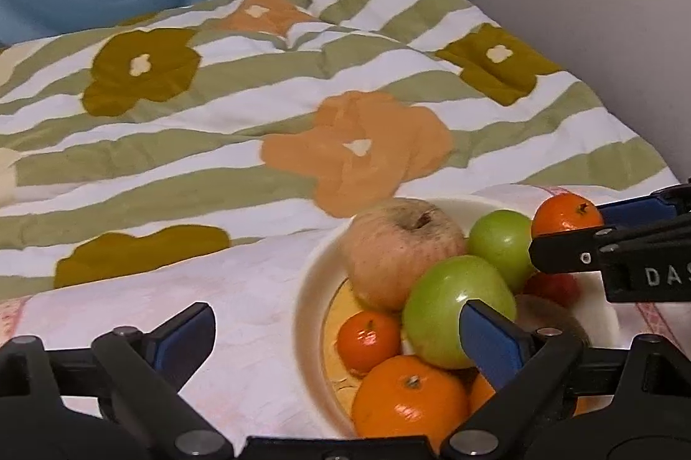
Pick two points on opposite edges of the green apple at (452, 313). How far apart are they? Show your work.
True span ≈ 5.6 cm
Edge pixels: (416, 353), (495, 268)
Apparent span = √((495 − 416)² + (353 − 268)²) = 116 px
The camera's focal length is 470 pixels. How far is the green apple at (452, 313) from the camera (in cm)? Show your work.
Distance = focal length × true span ÷ apparent span = 470 × 5.6 ÷ 116 = 22.7 cm
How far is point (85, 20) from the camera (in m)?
1.183
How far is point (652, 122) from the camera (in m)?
0.824
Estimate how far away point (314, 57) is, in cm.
79.3
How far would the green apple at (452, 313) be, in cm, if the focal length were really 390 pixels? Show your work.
Distance = focal length × true span ÷ apparent span = 390 × 5.6 ÷ 116 = 18.8 cm
